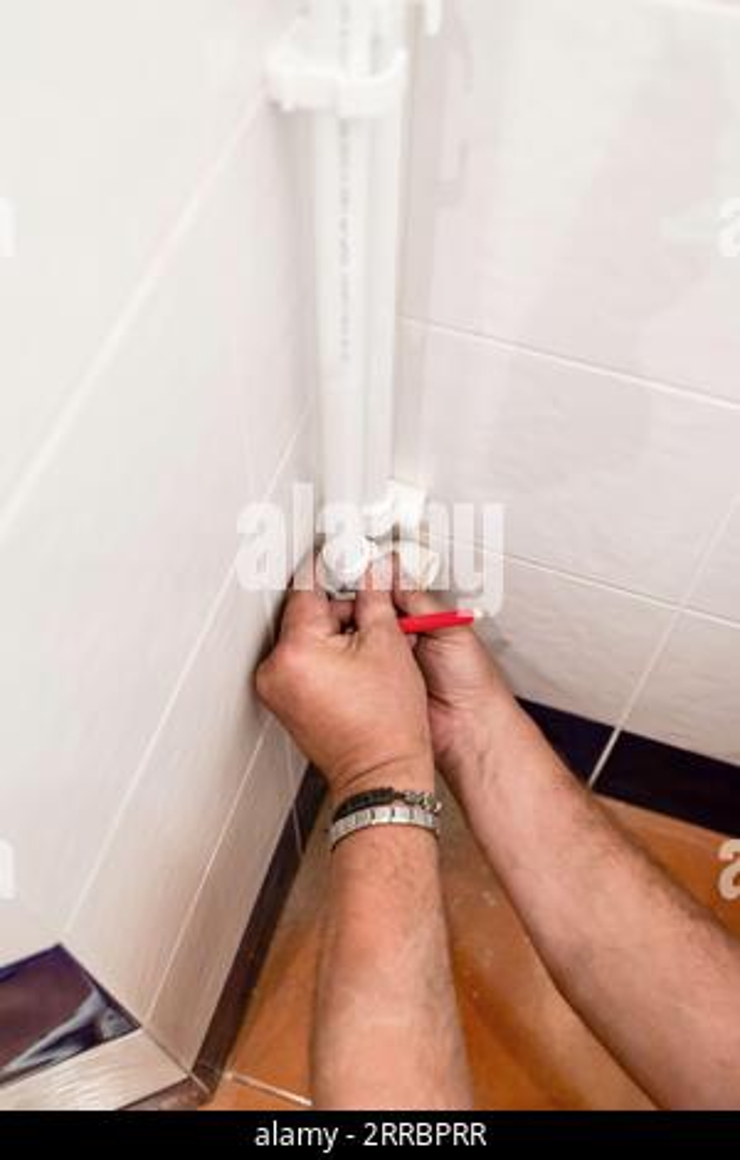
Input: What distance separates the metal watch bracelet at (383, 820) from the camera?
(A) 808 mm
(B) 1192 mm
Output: A
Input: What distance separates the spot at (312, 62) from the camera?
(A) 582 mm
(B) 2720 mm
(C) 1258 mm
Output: A
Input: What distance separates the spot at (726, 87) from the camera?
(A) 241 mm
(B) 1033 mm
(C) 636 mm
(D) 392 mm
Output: C
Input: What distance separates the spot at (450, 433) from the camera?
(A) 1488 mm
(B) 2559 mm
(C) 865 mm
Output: C
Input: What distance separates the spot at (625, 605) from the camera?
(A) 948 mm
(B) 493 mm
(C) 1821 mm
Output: A
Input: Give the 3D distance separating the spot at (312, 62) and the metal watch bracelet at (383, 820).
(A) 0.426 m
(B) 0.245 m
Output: A
